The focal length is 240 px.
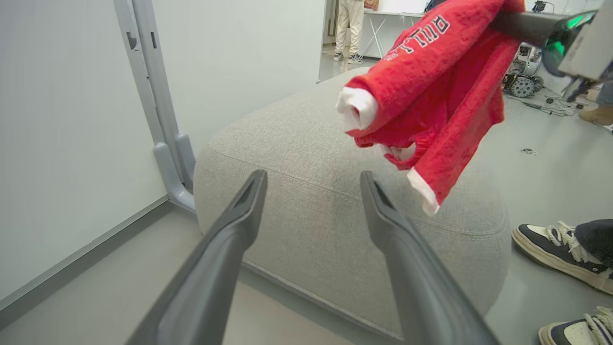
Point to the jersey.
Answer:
(431, 86)

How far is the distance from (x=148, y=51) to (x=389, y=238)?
665 mm

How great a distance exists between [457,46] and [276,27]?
2.906 feet

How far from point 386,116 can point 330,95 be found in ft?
1.50

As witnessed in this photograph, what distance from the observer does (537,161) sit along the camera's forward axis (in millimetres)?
1357

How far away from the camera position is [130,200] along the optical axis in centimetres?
58.3

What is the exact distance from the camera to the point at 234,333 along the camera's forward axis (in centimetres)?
45.4

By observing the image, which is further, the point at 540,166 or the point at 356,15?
the point at 356,15

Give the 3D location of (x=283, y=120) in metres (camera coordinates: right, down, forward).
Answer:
(-0.047, -0.088, 0.470)

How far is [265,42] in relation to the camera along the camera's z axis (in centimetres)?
88.1

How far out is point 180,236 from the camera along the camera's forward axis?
644 mm

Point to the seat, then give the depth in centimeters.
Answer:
(311, 201), 34.5 centimeters

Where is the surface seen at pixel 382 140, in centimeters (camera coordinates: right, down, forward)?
(8.1, -2.6, 24.6)

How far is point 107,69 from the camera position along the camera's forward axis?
0.46 meters

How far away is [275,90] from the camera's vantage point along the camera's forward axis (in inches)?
40.72

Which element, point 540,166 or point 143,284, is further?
point 540,166

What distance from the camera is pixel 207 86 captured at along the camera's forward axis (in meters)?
0.70

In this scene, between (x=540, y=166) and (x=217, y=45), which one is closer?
(x=217, y=45)

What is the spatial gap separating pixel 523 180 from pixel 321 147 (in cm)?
135.1

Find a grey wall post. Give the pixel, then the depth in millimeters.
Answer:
(158, 110), 595 millimeters
